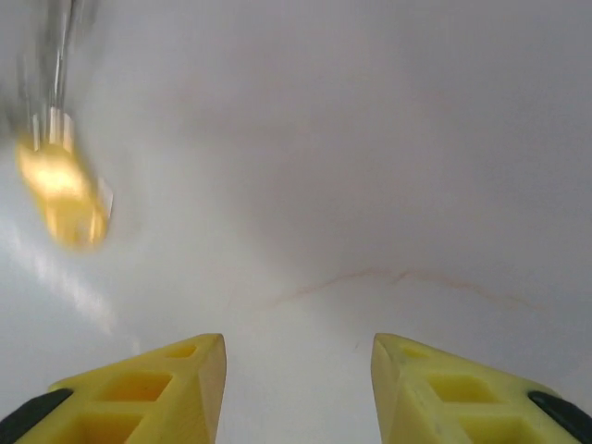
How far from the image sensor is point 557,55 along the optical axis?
0.633ft

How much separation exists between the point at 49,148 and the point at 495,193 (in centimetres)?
21.8

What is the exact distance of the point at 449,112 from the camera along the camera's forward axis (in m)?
0.184

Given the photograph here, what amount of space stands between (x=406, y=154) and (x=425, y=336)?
107 millimetres

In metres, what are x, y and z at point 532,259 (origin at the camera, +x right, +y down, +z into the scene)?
(0.145, 0.023, 0.220)

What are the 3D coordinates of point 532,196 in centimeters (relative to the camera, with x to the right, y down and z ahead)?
(13.8, -1.5, 20.9)

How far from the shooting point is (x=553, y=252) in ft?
0.731

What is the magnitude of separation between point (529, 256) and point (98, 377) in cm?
23.4

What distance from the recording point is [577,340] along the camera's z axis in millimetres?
245

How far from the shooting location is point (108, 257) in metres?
0.157

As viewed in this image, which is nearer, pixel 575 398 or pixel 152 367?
pixel 152 367

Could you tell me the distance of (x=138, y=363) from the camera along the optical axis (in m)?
0.074

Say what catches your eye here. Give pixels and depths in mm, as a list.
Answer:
- blurred key (60, 194): 145 mm
- bare worktop (388, 185): 184 mm

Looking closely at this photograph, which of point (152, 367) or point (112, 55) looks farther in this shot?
point (112, 55)

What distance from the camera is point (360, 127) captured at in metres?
0.174

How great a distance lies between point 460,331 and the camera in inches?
8.54

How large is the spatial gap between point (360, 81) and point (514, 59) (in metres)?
0.088

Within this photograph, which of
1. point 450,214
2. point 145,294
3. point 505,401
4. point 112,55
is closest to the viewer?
point 505,401
